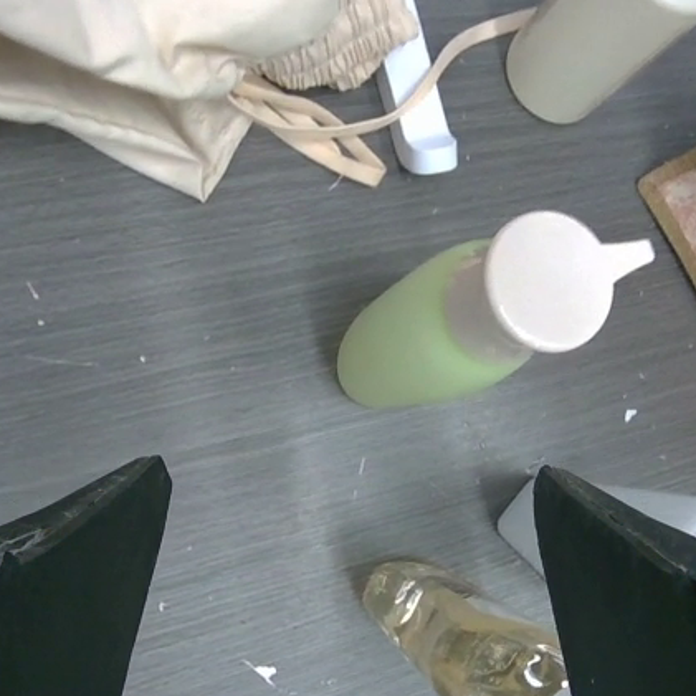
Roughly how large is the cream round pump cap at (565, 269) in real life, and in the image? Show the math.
Physical size ≈ 4.6 cm
Edge pixels: (540, 349), (580, 223)
Size in the image = √((580 − 540)² + (349 − 223)²) = 132 px
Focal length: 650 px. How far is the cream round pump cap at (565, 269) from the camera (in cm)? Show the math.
Distance from the camera = focal length × physical size / size in the image = 650 × 4.6 / 132 = 22.7 cm
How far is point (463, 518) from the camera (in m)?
0.398
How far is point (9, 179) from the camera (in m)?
0.347
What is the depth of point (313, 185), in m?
0.386
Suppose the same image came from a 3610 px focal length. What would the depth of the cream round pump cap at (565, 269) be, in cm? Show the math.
Distance from the camera = focal length × physical size / size in the image = 3610 × 4.6 / 132 = 125.8 cm
